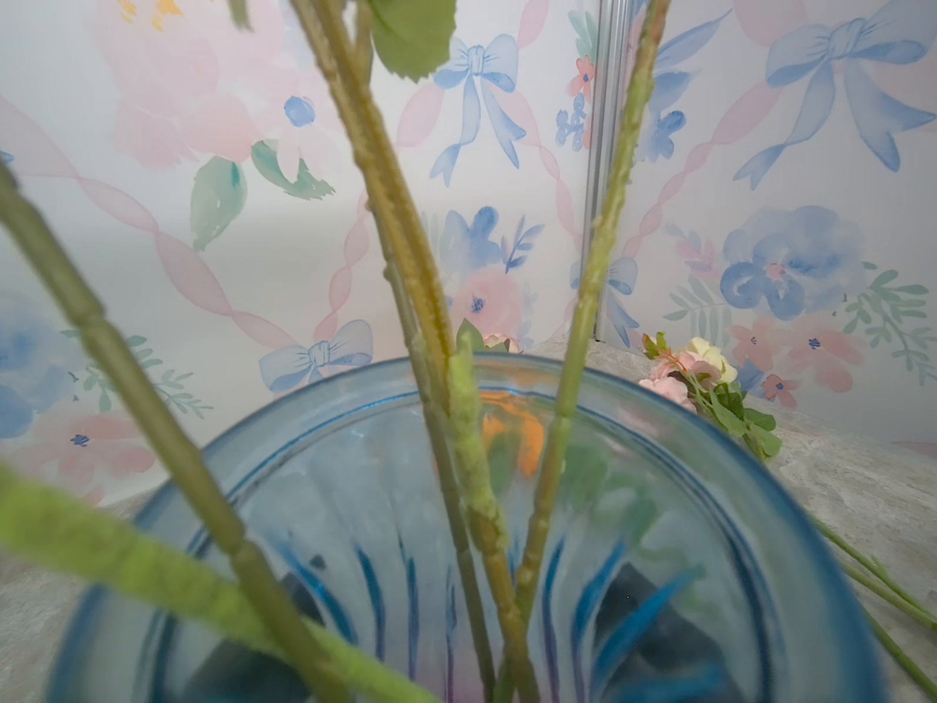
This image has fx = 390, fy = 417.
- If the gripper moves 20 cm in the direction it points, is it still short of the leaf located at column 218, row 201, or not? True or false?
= true
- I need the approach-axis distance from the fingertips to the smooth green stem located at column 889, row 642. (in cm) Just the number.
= 8.0
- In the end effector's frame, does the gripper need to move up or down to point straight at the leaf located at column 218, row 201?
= up
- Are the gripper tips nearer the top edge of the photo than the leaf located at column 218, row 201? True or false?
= false
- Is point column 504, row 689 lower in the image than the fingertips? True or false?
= true
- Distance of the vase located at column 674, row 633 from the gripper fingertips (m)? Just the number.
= 0.046
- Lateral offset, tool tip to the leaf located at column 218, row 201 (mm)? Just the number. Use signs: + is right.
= -241
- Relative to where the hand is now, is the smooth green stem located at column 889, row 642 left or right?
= right
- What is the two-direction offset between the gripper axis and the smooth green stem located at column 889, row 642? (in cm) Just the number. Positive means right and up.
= (26.8, -16.7)
